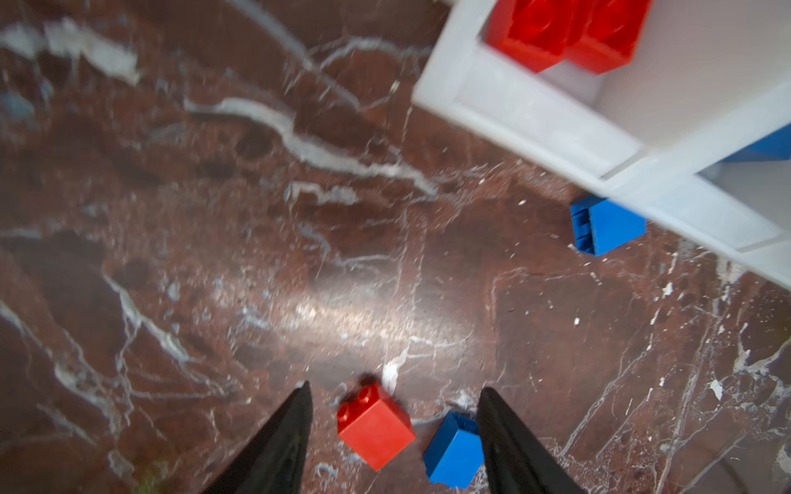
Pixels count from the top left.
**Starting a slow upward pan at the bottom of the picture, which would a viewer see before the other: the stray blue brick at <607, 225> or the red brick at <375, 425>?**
The red brick.

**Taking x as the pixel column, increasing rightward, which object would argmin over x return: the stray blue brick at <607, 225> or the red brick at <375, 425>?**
The red brick.

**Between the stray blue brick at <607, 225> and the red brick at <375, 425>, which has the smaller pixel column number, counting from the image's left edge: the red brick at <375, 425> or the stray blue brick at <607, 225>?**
The red brick.

